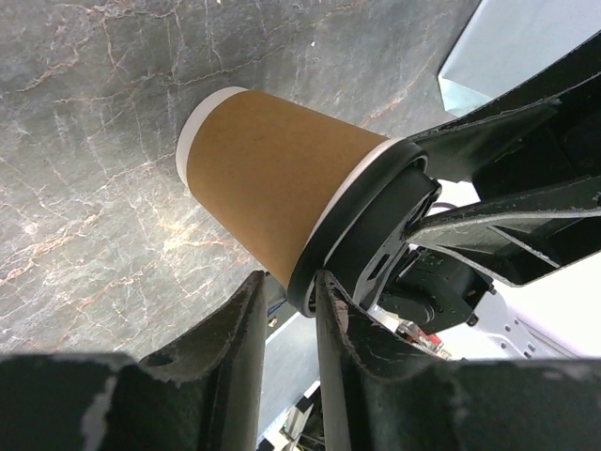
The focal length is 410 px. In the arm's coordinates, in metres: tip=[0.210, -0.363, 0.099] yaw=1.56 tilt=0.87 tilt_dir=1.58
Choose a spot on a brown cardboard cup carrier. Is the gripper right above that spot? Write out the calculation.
Brown cardboard cup carrier: pixel (269, 157)
Spot straight below the gripper: (141, 172)
Error right in the picture ~ 0.029 m
Error up in the picture ~ 0.019 m
Picture right, in the arm's axes = (cos(yaw), sin(yaw)) = (cos(1.56), sin(1.56)) = (0.011, 1.000)
Picture up, in the arm's axes = (-sin(yaw), cos(yaw)) = (-1.000, 0.011)
Move = error right * picture right + error up * picture up = 0.029 * (0.011, 1.000) + 0.019 * (-1.000, 0.011) = (-0.019, 0.029) m
New position = tip + move = (0.210, -0.363) + (-0.019, 0.029) = (0.191, -0.334) m
Distance to move = sqrt((-0.019)**2 + 0.029**2) = 0.035 m
Lined up (within 0.02 m)? 0.035 >= 0.02, so no
